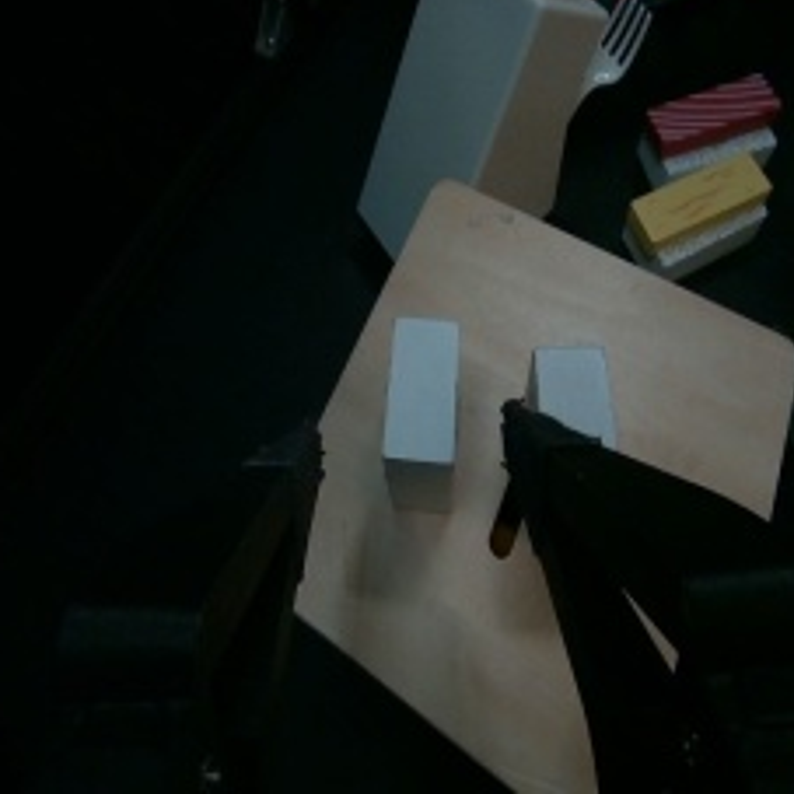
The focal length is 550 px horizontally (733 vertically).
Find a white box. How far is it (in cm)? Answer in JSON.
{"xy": [477, 92], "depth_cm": 25.5}
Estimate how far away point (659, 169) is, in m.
0.325
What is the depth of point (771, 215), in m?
0.320
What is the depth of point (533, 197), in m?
0.307
